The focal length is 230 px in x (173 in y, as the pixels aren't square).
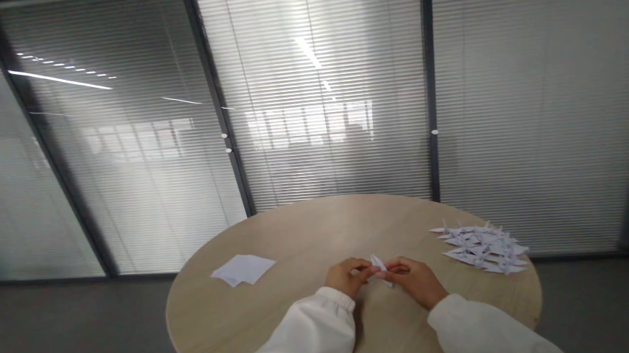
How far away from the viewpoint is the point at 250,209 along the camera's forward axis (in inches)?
58.67

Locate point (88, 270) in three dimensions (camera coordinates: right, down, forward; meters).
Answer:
(-1.642, 0.914, 1.926)

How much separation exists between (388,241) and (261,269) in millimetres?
330

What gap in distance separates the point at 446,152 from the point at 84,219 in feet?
7.858

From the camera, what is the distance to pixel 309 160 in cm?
178.3

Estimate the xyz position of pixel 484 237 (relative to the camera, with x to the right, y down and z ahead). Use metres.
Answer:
(0.431, 0.206, 0.552)

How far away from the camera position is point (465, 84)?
3.478ft

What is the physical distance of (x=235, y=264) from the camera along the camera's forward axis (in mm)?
610

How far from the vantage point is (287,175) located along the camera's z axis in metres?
1.756

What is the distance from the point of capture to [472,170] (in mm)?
1182

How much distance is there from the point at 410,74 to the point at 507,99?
1.732ft

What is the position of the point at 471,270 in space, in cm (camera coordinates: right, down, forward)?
(32.4, 25.6, 45.6)

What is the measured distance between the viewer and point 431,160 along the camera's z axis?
1200 millimetres

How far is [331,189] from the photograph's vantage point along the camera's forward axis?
1822 millimetres

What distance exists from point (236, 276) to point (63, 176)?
1970 millimetres

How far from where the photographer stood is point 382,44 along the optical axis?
3.419 ft
